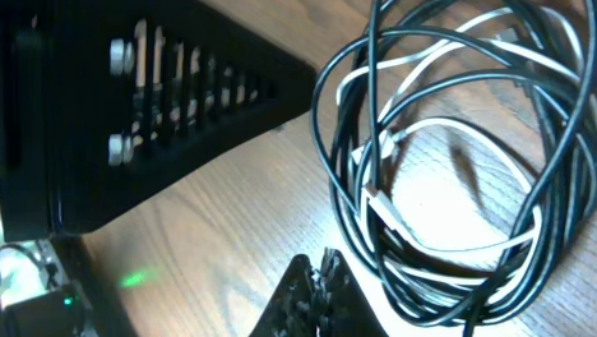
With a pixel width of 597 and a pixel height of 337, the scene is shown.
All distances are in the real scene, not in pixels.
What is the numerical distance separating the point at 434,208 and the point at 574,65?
9.3 centimetres

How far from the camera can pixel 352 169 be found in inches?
9.36

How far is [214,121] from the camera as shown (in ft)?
0.352

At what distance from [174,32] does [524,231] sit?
16.8 centimetres

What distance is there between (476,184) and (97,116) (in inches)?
6.95

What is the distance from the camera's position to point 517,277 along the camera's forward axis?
186mm

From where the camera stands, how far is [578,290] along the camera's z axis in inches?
7.11

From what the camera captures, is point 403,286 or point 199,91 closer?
point 199,91

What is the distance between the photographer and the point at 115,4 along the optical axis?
0.253 feet

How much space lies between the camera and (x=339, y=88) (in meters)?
0.234

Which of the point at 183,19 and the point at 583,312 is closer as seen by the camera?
the point at 183,19

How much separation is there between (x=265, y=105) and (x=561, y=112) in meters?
0.125

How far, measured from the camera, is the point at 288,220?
11.31 inches

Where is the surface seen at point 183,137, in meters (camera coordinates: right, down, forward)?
(-0.029, -0.008, 0.103)

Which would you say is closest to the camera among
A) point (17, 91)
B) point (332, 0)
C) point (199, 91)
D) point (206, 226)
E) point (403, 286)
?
point (17, 91)

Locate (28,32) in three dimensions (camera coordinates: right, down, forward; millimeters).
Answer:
(-49, -25, 74)

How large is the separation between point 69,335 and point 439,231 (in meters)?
0.422

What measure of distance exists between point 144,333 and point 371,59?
381 mm

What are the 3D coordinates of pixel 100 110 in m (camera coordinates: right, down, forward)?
(-0.040, -0.012, 0.082)

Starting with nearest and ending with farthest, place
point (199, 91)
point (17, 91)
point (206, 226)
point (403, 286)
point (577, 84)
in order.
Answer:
point (17, 91) → point (199, 91) → point (577, 84) → point (403, 286) → point (206, 226)

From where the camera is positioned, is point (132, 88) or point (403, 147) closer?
point (132, 88)

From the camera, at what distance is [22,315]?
0.434 m

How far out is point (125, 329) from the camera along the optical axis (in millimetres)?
456
